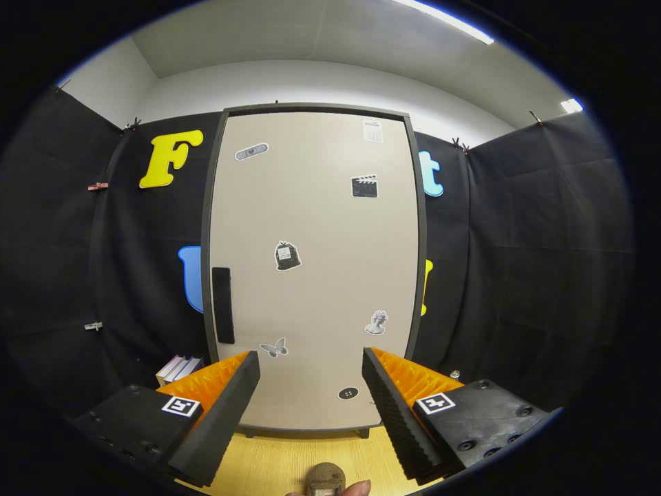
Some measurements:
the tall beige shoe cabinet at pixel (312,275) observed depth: 37 cm
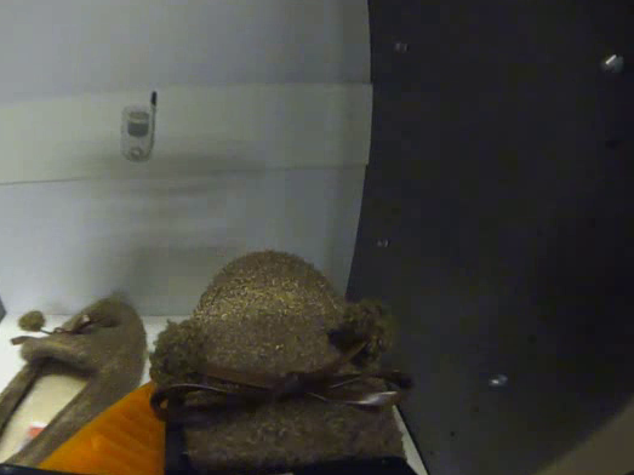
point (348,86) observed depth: 28 cm
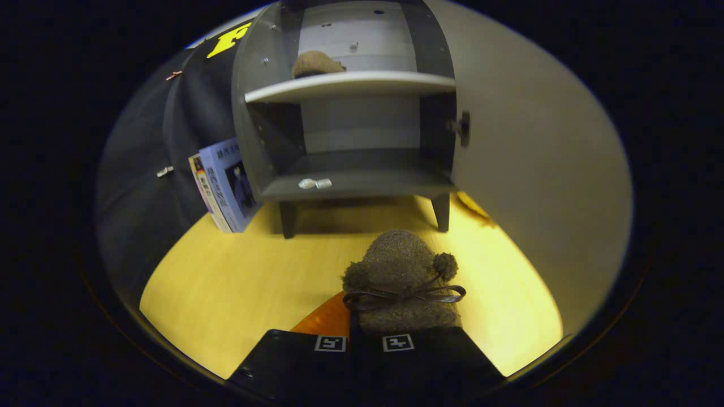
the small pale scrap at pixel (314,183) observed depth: 30 cm
